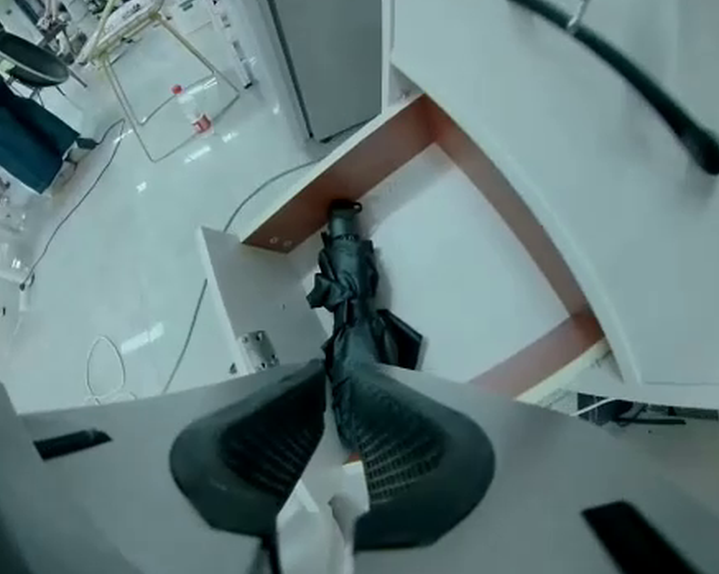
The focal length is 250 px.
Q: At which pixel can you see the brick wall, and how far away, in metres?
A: I can't see the brick wall here.
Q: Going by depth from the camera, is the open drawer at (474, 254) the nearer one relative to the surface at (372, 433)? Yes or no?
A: no
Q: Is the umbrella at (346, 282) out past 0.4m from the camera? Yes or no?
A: no
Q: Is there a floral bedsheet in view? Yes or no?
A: no
